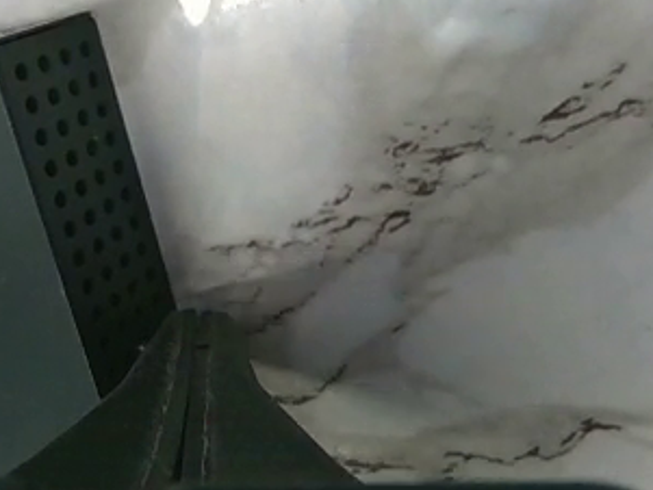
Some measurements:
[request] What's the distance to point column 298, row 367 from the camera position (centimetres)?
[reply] roughly 14.7 cm
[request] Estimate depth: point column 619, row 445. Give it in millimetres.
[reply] roughly 129 mm
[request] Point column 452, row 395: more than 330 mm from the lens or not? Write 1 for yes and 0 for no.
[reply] 0
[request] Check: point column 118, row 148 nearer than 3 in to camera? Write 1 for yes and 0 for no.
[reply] 0
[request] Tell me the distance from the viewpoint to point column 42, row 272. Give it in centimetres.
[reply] roughly 12.6 cm
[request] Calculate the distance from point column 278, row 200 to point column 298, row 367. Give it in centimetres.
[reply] roughly 3.1 cm
